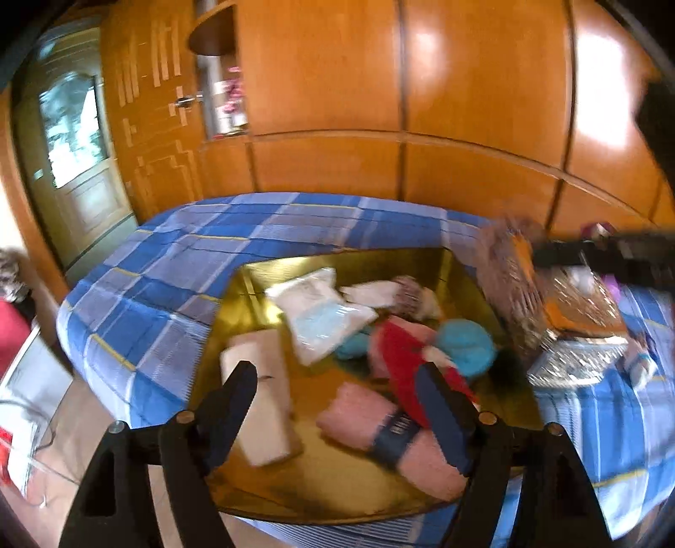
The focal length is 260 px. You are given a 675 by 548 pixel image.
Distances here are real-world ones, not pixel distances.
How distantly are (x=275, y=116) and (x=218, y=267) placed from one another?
40.0 centimetres

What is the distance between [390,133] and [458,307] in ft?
1.318

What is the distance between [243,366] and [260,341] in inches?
5.93

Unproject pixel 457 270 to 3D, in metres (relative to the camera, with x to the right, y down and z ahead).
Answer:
(0.148, -0.029, 0.291)

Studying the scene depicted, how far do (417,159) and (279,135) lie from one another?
331 mm

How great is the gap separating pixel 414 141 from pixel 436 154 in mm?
54

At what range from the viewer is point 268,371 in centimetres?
19.9

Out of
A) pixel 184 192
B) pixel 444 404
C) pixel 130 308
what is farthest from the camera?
pixel 184 192

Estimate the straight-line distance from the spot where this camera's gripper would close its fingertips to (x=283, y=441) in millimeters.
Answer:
79

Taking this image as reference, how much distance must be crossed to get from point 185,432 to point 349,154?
1.947 feet

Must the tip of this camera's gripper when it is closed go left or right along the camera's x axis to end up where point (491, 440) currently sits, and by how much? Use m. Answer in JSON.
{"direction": "right", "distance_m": 0.047}

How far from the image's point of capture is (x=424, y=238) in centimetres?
42.2

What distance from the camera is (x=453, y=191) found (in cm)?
50.4

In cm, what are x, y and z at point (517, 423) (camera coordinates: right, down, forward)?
(15.6, 11.1, 16.2)

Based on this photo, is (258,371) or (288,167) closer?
(258,371)

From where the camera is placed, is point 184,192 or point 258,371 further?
point 184,192

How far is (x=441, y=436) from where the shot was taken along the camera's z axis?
77 mm

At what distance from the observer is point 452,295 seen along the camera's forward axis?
30.8cm

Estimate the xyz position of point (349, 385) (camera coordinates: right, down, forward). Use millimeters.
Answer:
(11, 71, 195)

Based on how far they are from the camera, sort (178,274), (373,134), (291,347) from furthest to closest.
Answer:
(373,134)
(178,274)
(291,347)

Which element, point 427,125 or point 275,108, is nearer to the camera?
point 427,125

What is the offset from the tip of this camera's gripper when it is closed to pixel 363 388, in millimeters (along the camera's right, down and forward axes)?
(22, 39, 61)

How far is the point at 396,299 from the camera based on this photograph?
27.8 centimetres

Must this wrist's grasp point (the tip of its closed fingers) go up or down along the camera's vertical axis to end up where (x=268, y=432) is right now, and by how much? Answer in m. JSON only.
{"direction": "down", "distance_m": 0.063}

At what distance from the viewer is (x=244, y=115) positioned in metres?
0.521

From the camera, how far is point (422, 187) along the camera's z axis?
0.526 metres

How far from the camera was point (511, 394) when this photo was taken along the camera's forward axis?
0.180 meters
